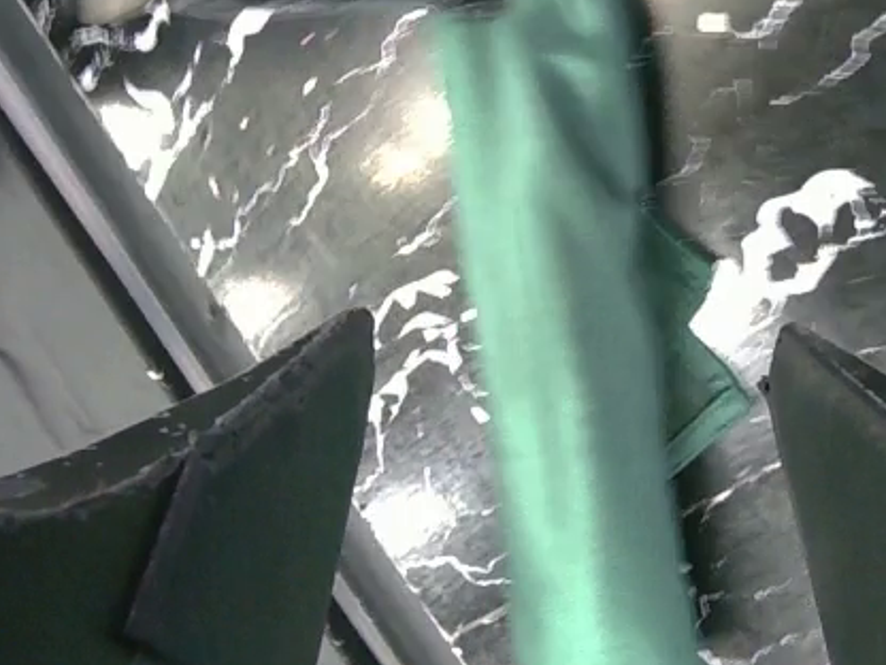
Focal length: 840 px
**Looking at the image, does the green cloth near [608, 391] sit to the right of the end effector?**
Yep

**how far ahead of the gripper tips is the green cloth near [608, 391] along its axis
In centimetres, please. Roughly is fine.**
3 cm in the pointing direction.

